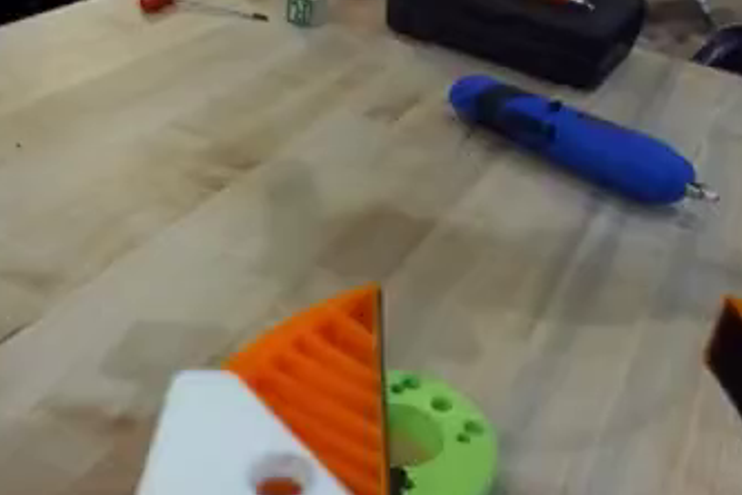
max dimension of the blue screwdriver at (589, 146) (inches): 8.8
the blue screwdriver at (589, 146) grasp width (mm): 42
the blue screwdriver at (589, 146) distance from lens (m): 0.599
